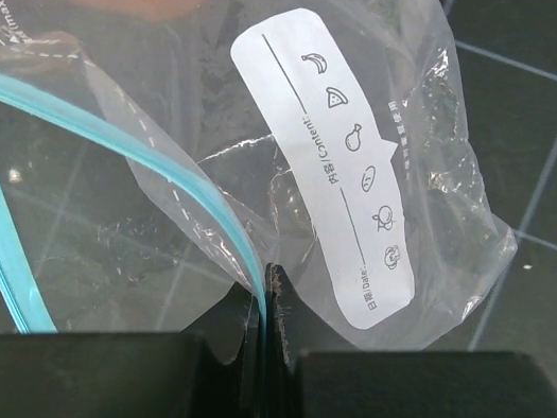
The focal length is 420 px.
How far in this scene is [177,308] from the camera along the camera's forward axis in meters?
0.304

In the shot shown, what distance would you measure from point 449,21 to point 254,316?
282 millimetres

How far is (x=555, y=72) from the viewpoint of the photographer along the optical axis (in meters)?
0.288

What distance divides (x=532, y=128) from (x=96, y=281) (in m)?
0.333

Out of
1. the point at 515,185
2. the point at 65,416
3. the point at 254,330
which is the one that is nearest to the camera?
the point at 65,416

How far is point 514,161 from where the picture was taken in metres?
0.288

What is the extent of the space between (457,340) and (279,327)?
247mm

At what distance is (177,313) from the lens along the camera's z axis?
30.3 cm

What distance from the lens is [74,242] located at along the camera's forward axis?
324 mm

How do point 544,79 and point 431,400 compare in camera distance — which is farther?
point 544,79

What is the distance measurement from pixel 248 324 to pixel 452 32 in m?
0.282

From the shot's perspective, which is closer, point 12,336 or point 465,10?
point 12,336

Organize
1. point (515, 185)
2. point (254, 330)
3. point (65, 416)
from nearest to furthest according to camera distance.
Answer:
point (65, 416)
point (254, 330)
point (515, 185)

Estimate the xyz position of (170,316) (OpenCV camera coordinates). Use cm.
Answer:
(-8.0, 8.0, 30.4)

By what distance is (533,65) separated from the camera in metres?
0.289

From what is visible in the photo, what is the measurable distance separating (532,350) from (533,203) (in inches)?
4.00

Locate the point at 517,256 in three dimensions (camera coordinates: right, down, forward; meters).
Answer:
(0.165, 0.033, 0.286)

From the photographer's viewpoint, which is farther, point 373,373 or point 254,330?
point 254,330

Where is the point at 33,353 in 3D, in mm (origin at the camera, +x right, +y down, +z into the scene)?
(-20, 12, 32)

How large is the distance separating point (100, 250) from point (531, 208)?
0.315m

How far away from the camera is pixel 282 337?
0.079m

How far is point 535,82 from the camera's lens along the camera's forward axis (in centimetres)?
28.8

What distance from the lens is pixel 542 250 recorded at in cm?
28.5
